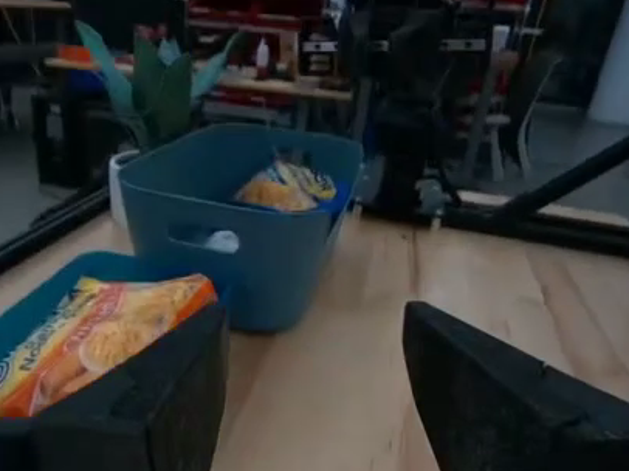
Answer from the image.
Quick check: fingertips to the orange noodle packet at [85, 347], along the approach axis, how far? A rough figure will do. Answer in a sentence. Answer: The fingertips would come level with the orange noodle packet at [85, 347] after a forward move of 14 centimetres.
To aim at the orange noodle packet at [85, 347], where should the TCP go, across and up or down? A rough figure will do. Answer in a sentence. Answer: The in-plane displacement between the gripper axis and the orange noodle packet at [85, 347] amounts to 12 centimetres to the left and 9 centimetres down.
